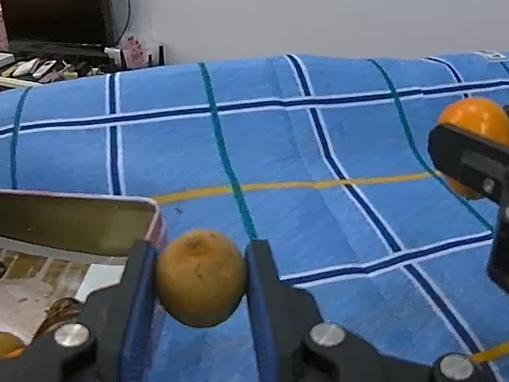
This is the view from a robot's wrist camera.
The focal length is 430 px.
> gripper aperture needed for the small yellow fruit seen at (202, 275)? Answer in a sentence.
The true width of the small yellow fruit seen at (202, 275) is 0.025m.
